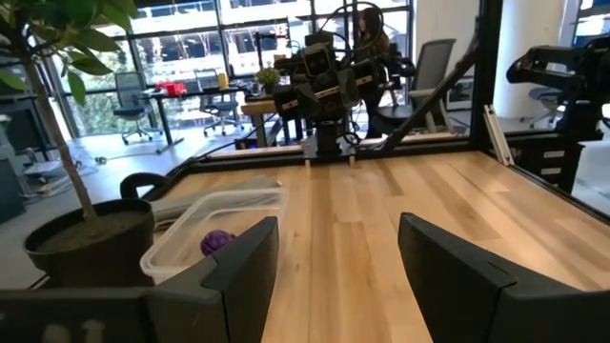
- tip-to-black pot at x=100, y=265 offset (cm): 21.9 to the left, 13.5 down and 16.0 forward
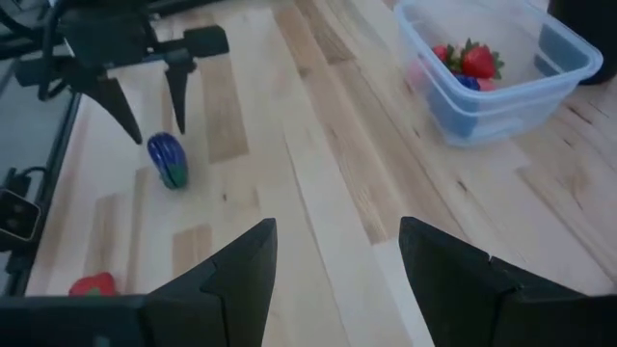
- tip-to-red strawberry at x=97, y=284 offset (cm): 18.6 to the left, 11.9 down and 11.3 forward
